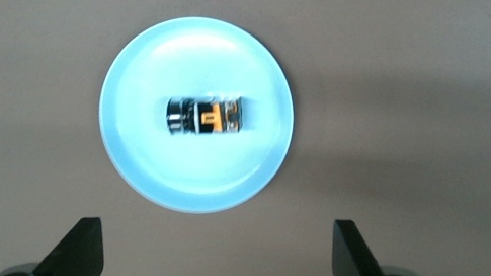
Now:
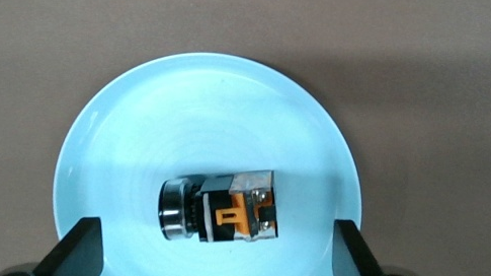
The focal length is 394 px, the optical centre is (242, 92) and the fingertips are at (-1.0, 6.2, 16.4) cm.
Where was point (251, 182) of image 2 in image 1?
[225, 99]
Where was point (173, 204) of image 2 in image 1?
[176, 111]
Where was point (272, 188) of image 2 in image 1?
[238, 103]
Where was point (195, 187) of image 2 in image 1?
[190, 101]
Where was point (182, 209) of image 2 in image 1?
[181, 115]
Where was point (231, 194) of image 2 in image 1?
[211, 104]
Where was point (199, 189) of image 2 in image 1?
[192, 102]
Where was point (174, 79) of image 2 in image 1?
[179, 34]
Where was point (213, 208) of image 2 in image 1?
[200, 112]
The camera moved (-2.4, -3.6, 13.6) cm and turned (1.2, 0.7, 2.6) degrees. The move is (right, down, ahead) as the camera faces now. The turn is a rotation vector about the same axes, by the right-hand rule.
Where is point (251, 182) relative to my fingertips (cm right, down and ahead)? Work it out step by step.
Match in image 1: (225, 99)
Lens distortion: small
Corrected for the turn = (225, 99) rotated by (-1.2, -0.7, -2.6) degrees = (221, 108)
Disparity in y = 108 − 182 = -74 px
Pixels from centre = 108 − 92 = 16 px
Depth = (focal length × move down − pixels from centre × move ahead) ÷ disparity = (394 × (-3.6) − 16 × 13.6) ÷ (-74) = (-1418.4 − 217.6) ÷ (-74) = -1636 ÷ (-74) = 22.1 cm
Right of the camera = (x − centre x) × depth ÷ focal length = (251 − 242) × 22.1 ÷ 394 = 0.5 cm
Down from the camera = (y − centre y) × depth ÷ focal length = (182 − 92) × 22.1 ÷ 394 = 5.0 cm
Offset = (right, down, depth) − fingertips = (0.5, 5.0, 22.1) − (-1.0, 6.2, 16.4) = (1.5, -1.2, 5.7) cm
Between the fingers? no
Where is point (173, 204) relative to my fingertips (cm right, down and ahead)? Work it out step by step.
Match in image 1: (176, 111)
Lens distortion: small
Corrected for the turn = (176, 111) rotated by (-1.2, -0.7, -2.6) degrees = (172, 122)
Disparity in y = 122 − 204 = -82 px
Pixels from centre = 122 − 92 = 30 px
Depth = (focal length × move down − pixels from centre × move ahead) ÷ disparity = (394 × (-3.6) − 30 × 13.6) ÷ (-82) = (-1418.4 − 408) ÷ (-82) = -1826.4 ÷ (-82) = 22.3 cm
Right of the camera = (x − centre x) × depth ÷ focal length = (173 − 242) × 22.3 ÷ 394 = -3.9 cm
Down from the camera = (y − centre y) × depth ÷ focal length = (204 − 92) × 22.3 ÷ 394 = 6.3 cm
Offset = (right, down, depth) − fingertips = (-3.9, 6.3, 22.3) − (-1.0, 6.2, 16.4) = (-2.9, 0.1, 5.9) cm
Between the fingers? no
